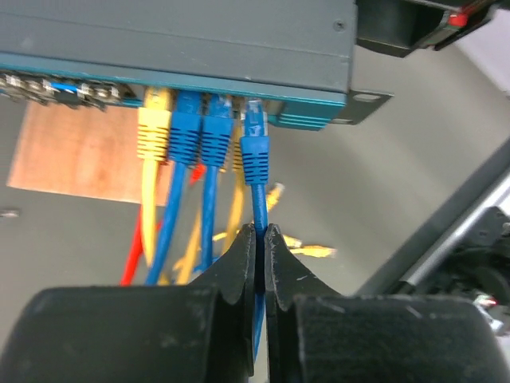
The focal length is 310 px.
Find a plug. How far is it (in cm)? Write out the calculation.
Pixel: (255, 147)
Edge pixels: (240, 142), (268, 142)
Apparent size = 268 - 240 = 28 px
Physical size ≈ 1.3 cm
Distance = focal length * physical size / apparent size = 310 * 1.3 / 28 = 14.4 cm
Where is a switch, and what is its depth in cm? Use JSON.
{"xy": [175, 36], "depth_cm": 13.0}
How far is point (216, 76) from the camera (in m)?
0.131
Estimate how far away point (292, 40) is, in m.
0.135
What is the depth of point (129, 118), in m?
0.421
